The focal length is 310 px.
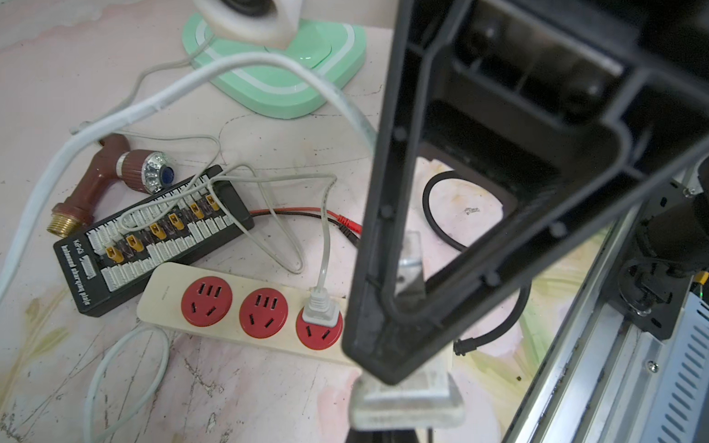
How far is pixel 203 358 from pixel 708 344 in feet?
1.59

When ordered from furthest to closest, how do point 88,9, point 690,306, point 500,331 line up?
point 88,9, point 690,306, point 500,331

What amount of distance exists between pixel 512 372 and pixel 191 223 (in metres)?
0.32

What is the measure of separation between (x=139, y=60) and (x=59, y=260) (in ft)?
0.79

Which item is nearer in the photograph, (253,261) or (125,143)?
(253,261)

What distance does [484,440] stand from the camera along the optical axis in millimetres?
244

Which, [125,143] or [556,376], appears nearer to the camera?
[556,376]

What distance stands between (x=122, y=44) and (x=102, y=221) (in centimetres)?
23.6

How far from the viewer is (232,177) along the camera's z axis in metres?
0.31

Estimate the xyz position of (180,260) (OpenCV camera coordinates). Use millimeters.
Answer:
(-149, 32, 280)

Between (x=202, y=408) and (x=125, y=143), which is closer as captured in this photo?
(x=202, y=408)

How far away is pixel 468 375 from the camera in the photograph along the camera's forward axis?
26.5 cm

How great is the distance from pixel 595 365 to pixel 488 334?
0.11 metres

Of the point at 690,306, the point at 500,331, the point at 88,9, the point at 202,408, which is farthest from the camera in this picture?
the point at 88,9

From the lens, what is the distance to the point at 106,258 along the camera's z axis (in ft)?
0.91

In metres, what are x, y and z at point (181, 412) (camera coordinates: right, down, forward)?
(-0.133, 0.139, 0.245)

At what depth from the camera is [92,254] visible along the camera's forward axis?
275 millimetres

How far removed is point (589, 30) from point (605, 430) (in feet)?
1.10

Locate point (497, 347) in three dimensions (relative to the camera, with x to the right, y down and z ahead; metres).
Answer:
(0.135, 0.111, 0.276)

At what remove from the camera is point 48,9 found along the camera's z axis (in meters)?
0.42

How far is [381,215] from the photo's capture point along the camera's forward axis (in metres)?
0.06

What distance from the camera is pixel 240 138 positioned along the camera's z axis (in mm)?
356

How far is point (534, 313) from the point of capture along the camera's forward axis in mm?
291
